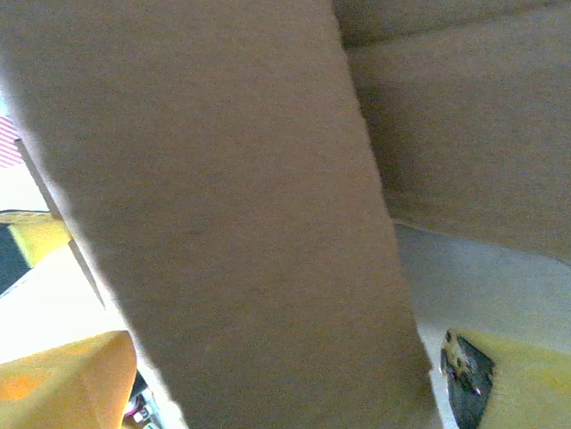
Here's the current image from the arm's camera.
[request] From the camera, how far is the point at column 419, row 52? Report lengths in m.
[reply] 0.077 m
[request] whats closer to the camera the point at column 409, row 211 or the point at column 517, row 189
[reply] the point at column 517, row 189
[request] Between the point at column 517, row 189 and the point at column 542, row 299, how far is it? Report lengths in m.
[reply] 0.029 m
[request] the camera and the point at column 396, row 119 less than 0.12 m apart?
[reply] yes
